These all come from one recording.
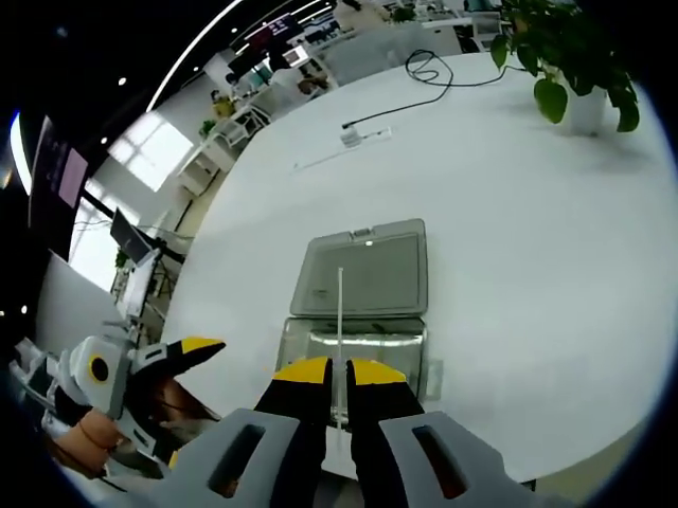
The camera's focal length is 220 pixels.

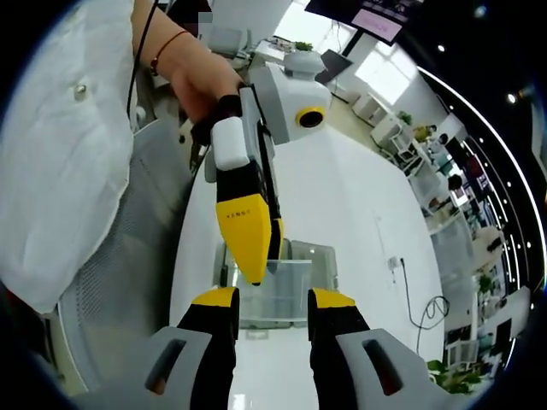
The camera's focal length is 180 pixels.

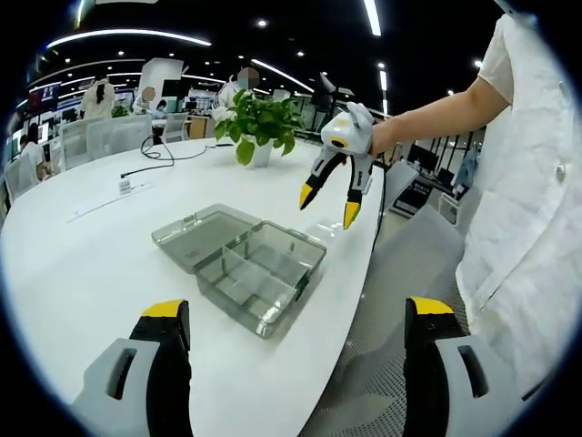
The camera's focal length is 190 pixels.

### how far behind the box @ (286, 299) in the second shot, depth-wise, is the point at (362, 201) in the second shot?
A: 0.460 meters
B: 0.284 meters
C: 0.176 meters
A

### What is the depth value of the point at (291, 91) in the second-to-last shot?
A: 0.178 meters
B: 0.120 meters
B

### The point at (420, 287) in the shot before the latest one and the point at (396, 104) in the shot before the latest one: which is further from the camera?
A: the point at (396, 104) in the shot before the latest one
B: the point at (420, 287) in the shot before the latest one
A

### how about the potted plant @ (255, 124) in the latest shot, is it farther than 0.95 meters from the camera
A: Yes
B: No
B

